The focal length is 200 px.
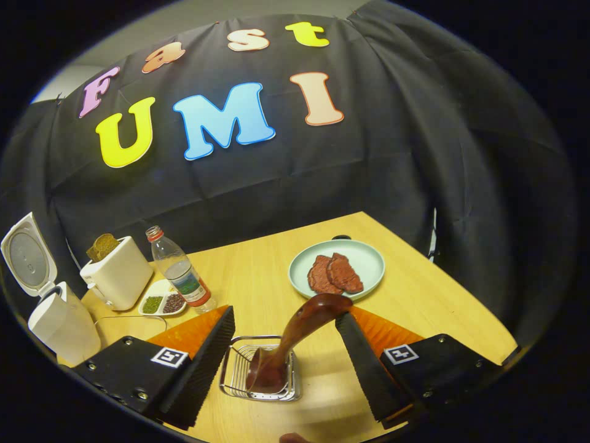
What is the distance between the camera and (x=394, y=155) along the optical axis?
0.684 metres

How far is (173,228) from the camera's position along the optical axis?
28.26 inches

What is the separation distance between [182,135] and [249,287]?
0.670m

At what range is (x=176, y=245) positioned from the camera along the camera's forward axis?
12.27 inches

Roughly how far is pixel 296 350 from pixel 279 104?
819mm

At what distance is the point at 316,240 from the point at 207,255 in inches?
14.30

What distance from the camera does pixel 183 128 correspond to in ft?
1.960

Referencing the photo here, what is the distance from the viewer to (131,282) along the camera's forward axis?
0.399m

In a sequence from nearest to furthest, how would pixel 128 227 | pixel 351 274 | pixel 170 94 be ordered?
1. pixel 351 274
2. pixel 170 94
3. pixel 128 227

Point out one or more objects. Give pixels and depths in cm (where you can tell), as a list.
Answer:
- white rice cooker [66, 324]
- wooden table [429, 307]: 24.4 cm
- brown wooden spoon [302, 332]
- cream toaster [119, 280]: 35.2 cm
- plastic bottle [180, 277]: 30.5 cm
- wire chopstick holder [239, 376]

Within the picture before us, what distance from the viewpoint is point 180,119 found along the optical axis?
0.580 meters

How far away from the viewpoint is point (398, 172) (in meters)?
0.692

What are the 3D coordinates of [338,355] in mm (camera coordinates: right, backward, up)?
(66, -217, -215)

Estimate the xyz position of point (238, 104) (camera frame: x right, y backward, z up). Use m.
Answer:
(-0.207, -0.607, 0.503)

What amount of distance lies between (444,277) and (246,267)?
18.65 inches

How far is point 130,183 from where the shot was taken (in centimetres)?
60.9

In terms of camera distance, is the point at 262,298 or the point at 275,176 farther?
the point at 275,176

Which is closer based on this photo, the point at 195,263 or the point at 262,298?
the point at 262,298
